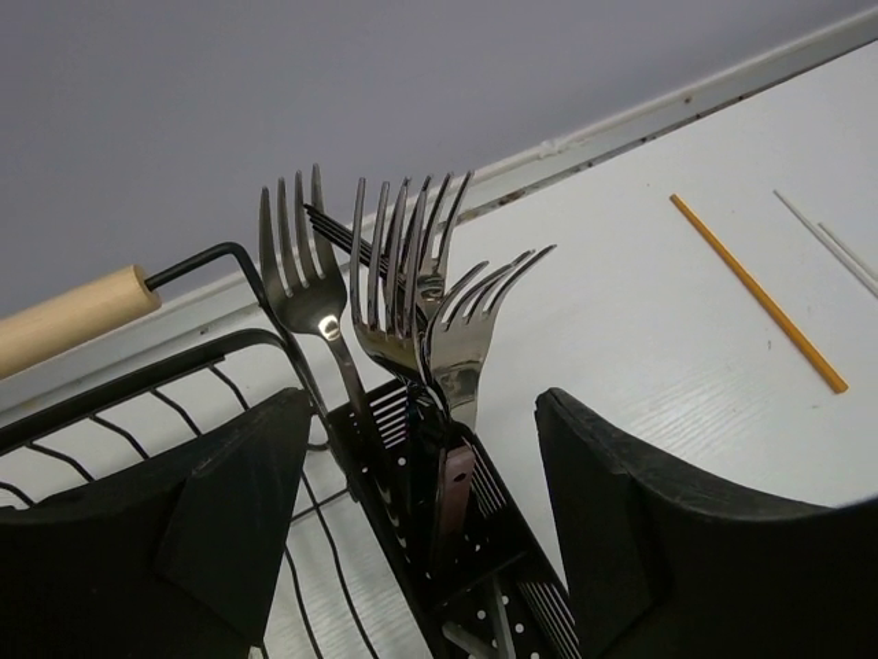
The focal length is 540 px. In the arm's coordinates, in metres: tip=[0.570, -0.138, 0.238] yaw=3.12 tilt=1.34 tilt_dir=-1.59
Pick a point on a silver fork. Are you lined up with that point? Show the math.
Silver fork: pixel (458, 335)
Where the gripper would land if lowered vertically: (432, 446)
Error right in the picture: about 0.011 m
Error up in the picture: about 0.023 m
Picture right, in the arm's axes = (cos(yaw), sin(yaw)) = (cos(3.12), sin(3.12)) = (-1.000, 0.022)
Picture up, in the arm's axes = (-sin(yaw), cos(yaw)) = (-0.022, -1.000)
Move = error right * picture right + error up * picture up = 0.011 * (-1.000, 0.022) + 0.023 * (-0.022, -1.000) = (-0.012, -0.023) m
Target = tip + move = (0.570, -0.138) + (-0.012, -0.023) = (0.558, -0.161) m
Length of the move = sqrt((-0.012)^2 + (-0.023)^2) = 0.026 m
Lined up (within 0.02 m)? 0.026 >= 0.02, so no
